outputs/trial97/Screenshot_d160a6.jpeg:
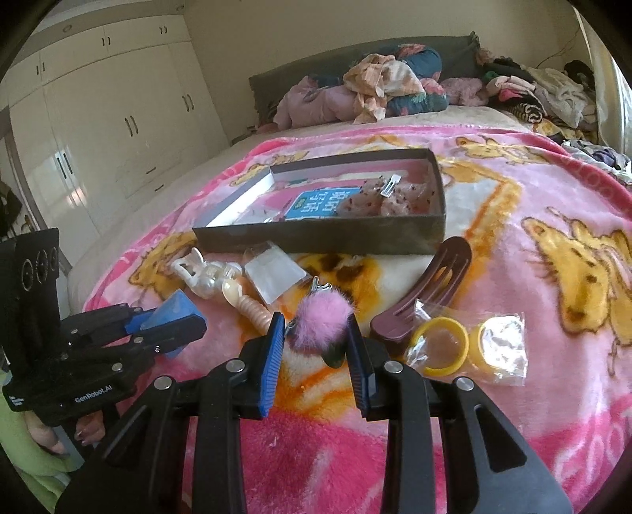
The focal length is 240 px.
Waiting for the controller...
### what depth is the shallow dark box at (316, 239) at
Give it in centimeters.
22.9

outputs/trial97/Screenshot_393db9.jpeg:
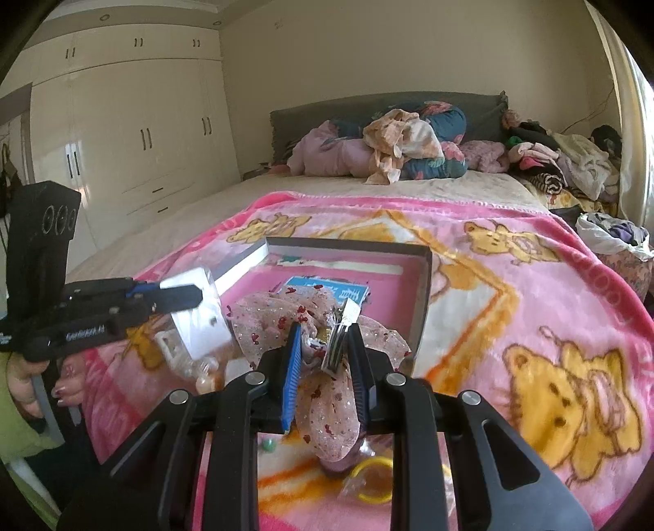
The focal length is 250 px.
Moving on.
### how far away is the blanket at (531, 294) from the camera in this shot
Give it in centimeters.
26.3

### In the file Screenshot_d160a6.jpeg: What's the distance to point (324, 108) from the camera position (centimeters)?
117.6

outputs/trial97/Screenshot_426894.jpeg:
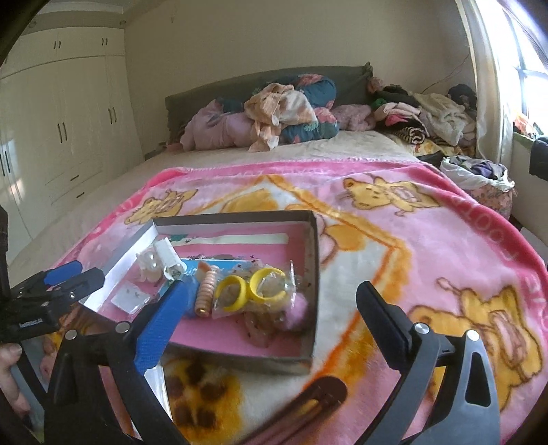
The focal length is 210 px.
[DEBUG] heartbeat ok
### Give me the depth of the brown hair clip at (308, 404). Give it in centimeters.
11.1

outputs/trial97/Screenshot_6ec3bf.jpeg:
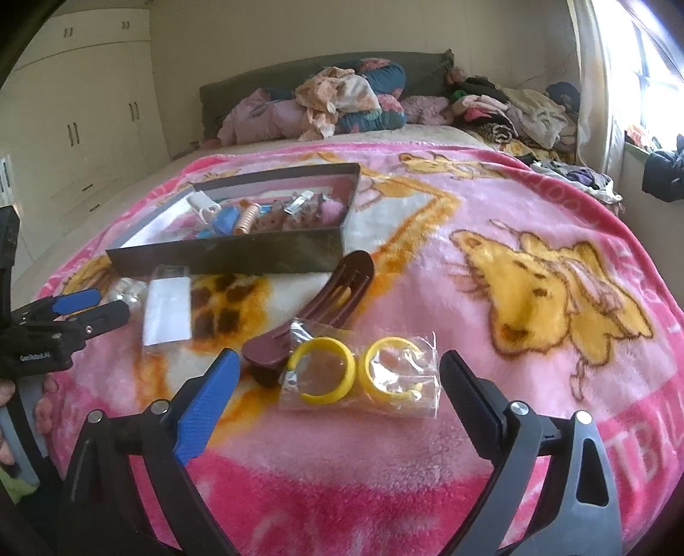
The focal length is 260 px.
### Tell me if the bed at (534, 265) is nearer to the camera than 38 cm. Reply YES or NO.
YES.

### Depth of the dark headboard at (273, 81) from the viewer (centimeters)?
161.0

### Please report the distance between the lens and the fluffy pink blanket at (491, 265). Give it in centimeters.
18.7

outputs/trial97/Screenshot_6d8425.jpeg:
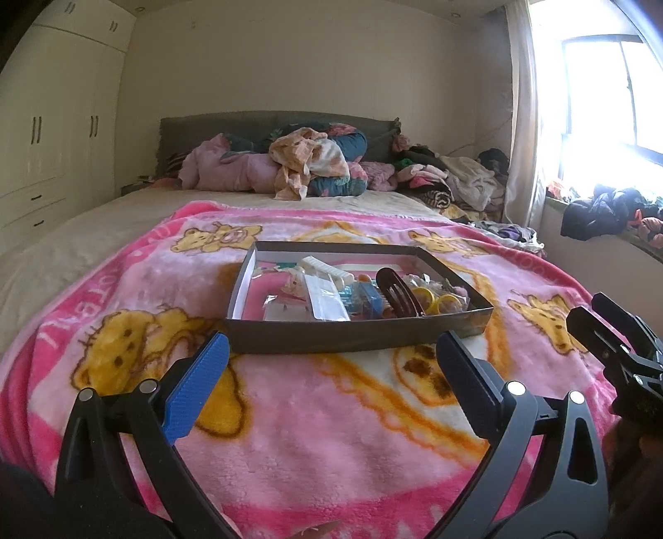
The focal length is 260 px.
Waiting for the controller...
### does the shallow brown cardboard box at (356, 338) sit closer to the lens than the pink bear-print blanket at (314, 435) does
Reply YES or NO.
NO.

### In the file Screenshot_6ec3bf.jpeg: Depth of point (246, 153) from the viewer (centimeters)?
101.4

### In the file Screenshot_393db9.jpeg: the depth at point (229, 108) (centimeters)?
245.2

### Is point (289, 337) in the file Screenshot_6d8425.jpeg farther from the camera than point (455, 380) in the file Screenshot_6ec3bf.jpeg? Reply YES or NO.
YES.

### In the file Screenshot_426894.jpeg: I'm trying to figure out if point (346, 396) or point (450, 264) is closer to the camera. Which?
point (346, 396)

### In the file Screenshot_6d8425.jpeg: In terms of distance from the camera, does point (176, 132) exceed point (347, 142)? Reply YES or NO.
YES.

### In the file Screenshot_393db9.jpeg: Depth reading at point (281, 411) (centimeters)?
6.6

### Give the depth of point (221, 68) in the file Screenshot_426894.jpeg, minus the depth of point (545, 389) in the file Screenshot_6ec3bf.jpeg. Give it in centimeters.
167.2

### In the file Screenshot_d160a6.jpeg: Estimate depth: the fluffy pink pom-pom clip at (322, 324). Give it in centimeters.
10.8

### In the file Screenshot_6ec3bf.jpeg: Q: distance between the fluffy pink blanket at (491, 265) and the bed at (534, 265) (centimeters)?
4.9

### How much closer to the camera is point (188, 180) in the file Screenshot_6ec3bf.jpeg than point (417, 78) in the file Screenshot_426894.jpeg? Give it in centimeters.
76.7

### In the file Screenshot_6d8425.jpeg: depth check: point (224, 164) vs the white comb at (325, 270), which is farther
point (224, 164)

